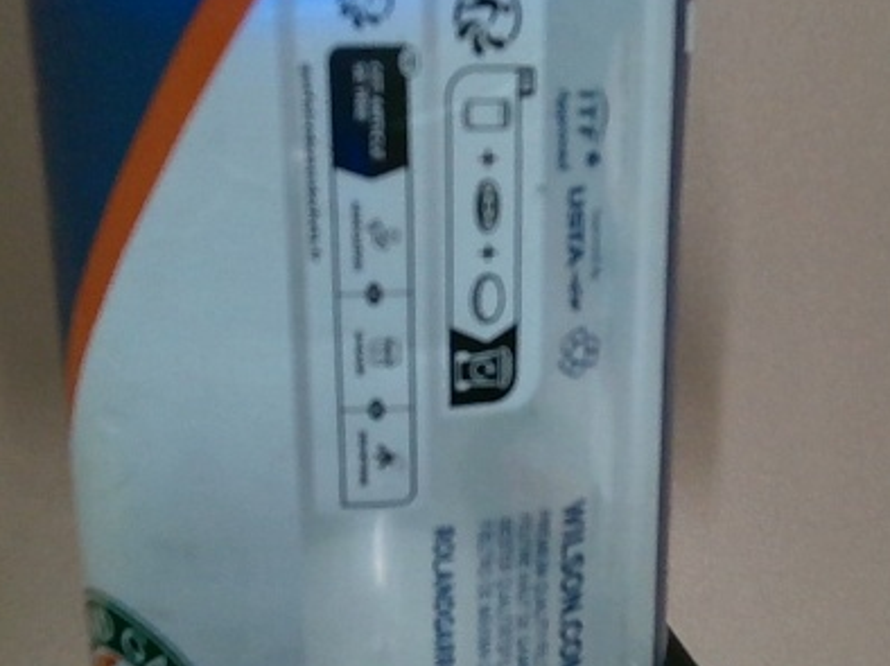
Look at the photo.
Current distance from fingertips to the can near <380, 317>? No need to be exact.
Approximately 10cm.
